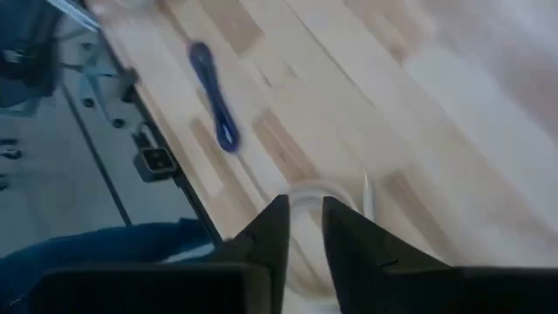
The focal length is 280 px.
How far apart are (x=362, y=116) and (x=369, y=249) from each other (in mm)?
252

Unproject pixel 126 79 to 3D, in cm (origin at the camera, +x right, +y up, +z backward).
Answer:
(-26.3, 13.7, -48.9)

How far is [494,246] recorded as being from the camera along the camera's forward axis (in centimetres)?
25.0

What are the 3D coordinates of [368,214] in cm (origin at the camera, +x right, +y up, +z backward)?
(9.5, -5.8, -30.3)

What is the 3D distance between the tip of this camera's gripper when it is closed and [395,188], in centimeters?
20.9

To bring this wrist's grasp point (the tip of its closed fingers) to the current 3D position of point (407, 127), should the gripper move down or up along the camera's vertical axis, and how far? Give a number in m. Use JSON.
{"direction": "up", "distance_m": 0.049}

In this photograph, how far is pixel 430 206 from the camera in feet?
0.897

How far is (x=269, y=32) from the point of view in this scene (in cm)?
34.7

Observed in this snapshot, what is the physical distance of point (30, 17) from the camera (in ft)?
2.078

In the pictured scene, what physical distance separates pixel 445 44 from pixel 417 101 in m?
0.055

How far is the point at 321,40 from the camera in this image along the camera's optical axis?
316 mm

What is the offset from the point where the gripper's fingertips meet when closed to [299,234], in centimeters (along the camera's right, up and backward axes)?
(1.4, -7.2, -23.7)

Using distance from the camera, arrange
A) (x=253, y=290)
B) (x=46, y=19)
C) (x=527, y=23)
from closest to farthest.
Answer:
(x=253, y=290), (x=527, y=23), (x=46, y=19)

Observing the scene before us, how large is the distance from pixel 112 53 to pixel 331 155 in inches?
17.74

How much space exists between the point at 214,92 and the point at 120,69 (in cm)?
23.0

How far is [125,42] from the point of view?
0.488 meters

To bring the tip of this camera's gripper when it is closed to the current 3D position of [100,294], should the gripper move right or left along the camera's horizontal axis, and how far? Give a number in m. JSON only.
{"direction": "left", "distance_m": 0.034}

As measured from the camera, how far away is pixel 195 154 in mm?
425

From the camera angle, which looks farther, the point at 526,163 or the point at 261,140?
the point at 261,140

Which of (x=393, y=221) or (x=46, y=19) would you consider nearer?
(x=393, y=221)

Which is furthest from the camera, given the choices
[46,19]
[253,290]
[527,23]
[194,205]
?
[46,19]

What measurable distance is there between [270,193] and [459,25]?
261 mm

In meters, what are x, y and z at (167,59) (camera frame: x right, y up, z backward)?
(-0.173, 0.154, -0.440)

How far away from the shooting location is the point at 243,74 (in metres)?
0.371

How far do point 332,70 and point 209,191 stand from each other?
239mm

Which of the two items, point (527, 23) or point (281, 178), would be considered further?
point (281, 178)

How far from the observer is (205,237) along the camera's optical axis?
1.403 feet
